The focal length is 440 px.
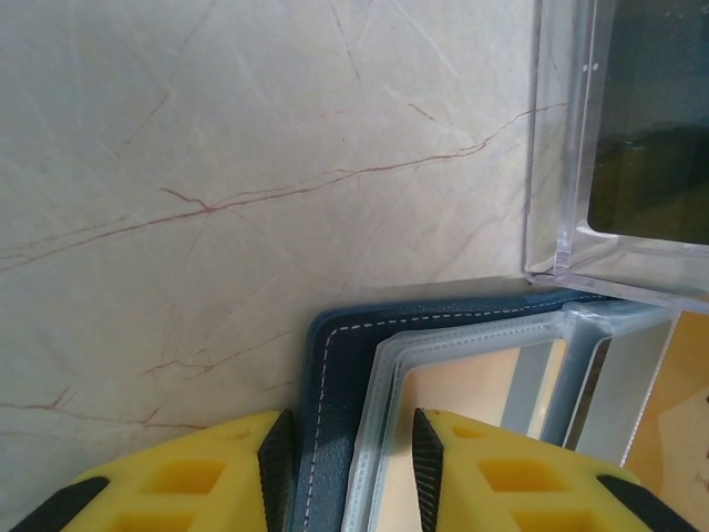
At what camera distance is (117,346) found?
2.77 inches

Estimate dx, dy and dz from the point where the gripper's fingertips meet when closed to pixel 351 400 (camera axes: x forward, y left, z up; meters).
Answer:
(-0.004, 0.000, 0.008)

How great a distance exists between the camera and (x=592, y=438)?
13.7 centimetres

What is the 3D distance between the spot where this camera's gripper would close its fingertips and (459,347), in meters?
0.03

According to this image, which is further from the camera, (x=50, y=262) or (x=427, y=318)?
(x=427, y=318)

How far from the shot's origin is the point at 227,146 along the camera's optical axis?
69 millimetres

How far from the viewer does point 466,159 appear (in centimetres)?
9.4

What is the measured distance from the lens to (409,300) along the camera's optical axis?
0.10 meters

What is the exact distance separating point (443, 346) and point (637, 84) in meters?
0.07

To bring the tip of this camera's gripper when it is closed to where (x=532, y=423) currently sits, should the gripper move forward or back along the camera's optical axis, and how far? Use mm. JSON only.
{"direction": "forward", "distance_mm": 29}

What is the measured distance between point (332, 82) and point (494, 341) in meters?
0.07

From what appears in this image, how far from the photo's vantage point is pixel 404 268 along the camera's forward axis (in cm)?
9.5

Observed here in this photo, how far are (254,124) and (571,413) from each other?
0.12m

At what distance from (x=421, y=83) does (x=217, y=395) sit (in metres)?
0.07

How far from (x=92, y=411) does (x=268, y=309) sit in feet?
0.11

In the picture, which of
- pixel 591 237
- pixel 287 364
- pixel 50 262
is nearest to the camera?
pixel 50 262

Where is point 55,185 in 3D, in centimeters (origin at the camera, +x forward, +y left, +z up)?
(6.0, 4.1, 1.1)

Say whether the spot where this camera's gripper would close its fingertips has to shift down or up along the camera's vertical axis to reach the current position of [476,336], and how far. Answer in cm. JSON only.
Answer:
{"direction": "up", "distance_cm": 2.0}

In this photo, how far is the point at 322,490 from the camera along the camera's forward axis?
0.09 m

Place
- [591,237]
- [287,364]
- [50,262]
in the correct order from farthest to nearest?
1. [591,237]
2. [287,364]
3. [50,262]

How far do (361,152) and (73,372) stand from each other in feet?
0.20

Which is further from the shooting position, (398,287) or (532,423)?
(532,423)

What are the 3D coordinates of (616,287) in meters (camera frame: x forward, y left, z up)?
(0.106, -0.066, -0.005)

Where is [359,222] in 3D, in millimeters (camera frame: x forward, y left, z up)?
(86, -2, 9)

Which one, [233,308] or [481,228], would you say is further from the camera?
[481,228]

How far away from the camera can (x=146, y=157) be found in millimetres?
64

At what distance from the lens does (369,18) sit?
7.4cm
